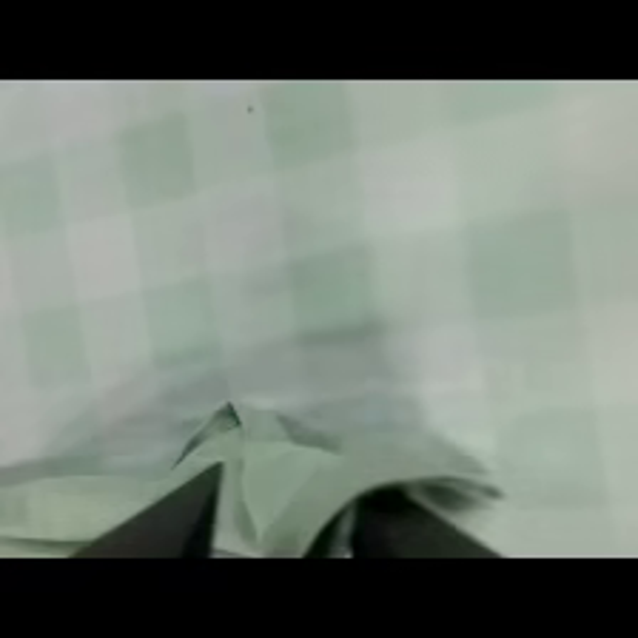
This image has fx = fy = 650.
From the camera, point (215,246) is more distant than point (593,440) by 50 mm.
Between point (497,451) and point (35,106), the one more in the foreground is point (497,451).
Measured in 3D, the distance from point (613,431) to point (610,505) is 31 mm.
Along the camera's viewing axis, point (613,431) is 266 mm out.
